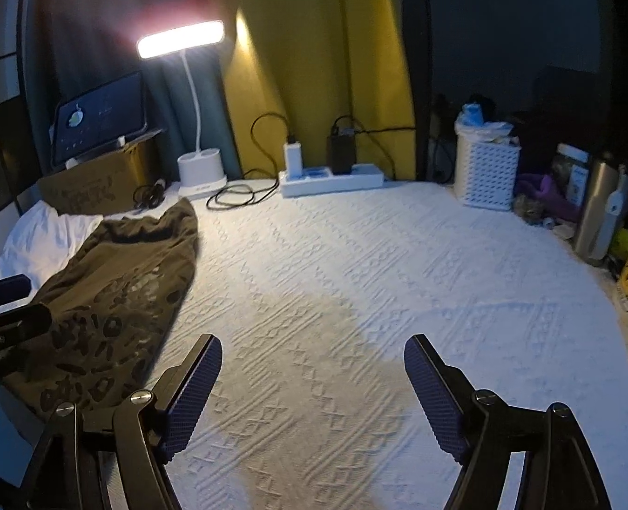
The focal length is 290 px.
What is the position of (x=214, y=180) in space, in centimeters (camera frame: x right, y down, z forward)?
(-20.3, -15.3, 54.1)

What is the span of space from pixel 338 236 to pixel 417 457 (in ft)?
0.936

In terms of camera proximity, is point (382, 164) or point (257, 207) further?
point (382, 164)

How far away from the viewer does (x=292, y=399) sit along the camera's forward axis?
201 millimetres

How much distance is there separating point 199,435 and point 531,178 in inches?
23.46

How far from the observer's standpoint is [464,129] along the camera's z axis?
0.370 meters

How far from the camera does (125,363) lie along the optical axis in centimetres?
20.9

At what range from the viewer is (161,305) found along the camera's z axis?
284 millimetres

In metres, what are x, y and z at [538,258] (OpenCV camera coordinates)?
(0.310, 0.003, 0.302)

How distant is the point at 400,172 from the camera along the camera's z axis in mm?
516

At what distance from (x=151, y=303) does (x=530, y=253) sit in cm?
49.4

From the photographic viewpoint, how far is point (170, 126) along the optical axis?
1.617 ft

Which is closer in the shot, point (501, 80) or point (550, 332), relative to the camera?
point (550, 332)

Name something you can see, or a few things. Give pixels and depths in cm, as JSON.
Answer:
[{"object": "garment", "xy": [120, 290], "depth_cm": 28.0}]

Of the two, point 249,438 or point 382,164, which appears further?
point 382,164

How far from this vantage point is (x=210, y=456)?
0.160 metres

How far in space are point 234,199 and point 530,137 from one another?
56.1 centimetres

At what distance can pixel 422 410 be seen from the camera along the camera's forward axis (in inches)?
7.08
